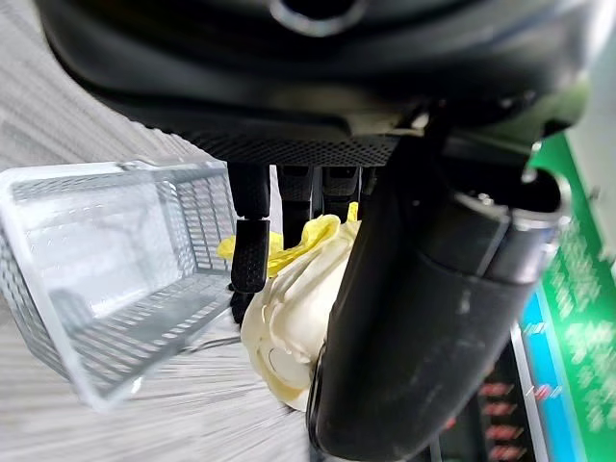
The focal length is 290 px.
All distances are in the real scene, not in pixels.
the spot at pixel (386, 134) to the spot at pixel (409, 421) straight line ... 6.7 centimeters
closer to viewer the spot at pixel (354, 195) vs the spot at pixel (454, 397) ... the spot at pixel (454, 397)
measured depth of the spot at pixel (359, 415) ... 7.6 centimeters
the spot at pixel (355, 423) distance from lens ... 7.8 centimeters
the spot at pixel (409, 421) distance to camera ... 7.1 centimeters
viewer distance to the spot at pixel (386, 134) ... 6.3 centimeters
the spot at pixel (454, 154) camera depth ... 5.2 centimeters
